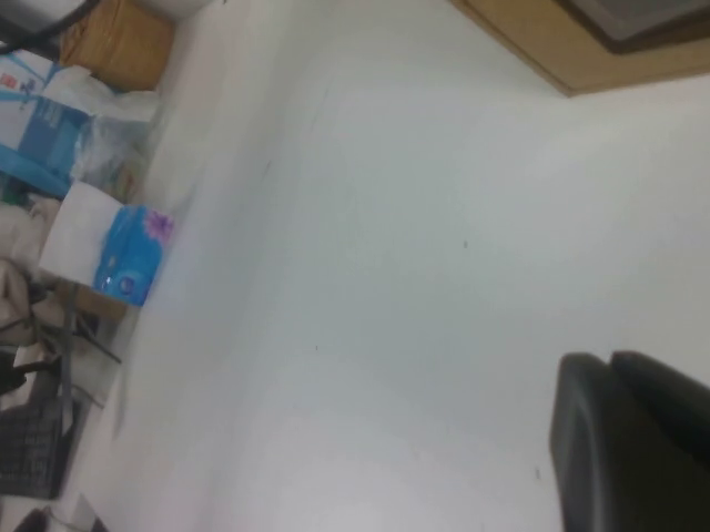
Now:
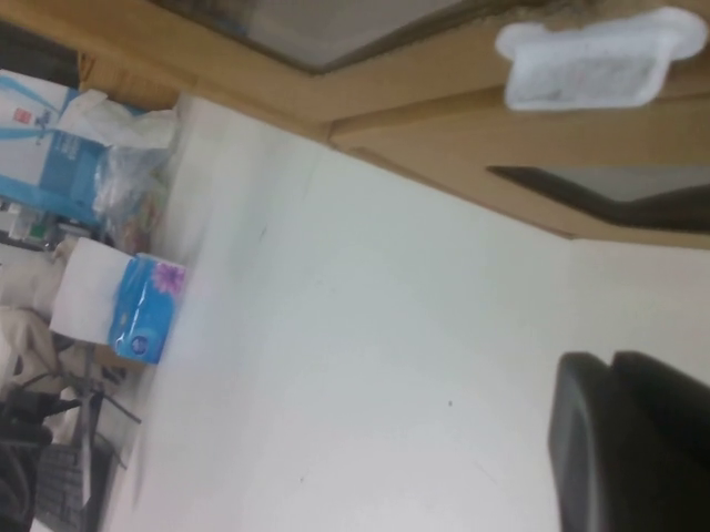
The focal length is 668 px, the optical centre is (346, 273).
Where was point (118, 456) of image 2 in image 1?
[92, 398]
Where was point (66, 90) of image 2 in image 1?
[50, 63]
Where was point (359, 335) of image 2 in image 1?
[373, 221]
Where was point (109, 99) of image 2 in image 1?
[92, 76]
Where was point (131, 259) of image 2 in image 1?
[121, 207]
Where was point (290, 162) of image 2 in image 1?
[294, 106]
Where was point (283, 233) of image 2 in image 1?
[288, 163]
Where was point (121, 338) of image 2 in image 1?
[108, 279]
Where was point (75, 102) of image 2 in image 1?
[61, 74]
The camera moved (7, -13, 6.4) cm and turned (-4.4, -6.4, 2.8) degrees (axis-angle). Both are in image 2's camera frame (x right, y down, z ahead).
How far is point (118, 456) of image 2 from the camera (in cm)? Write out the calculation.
Same point in image 1: (92, 398)
Lens distortion: small
Corrected for the turn = (92, 398) rotated by (4.4, 6.4, -2.8) degrees = (181, 352)
Parallax in y = 352 - 456 = -104 px
Pixels from centre = 352 - 273 = 79 px
Depth = (focal length * move down - pixels from centre * move ahead) / parallax = (668 * (-13) - 79 * 6.4) / (-104) = (-8684 - 505.6) / (-104) = -9189.6 / (-104) = 88.4 cm
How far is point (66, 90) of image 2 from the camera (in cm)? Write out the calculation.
Same point in image 1: (50, 63)
Lens distortion: small
Corrected for the turn = (50, 63) rotated by (4.4, 6.4, -2.8) degrees = (118, 28)
Parallax in y = 28 - 90 = -62 px
Pixels from centre = 28 - 273 = -245 px
Depth = (focal length * move down - pixels from centre * move ahead) / parallax = (668 * (-13) - (-245) * 6.4) / (-62) = (-8684 - (-1568)) / (-62) = -7116 / (-62) = 114.8 cm
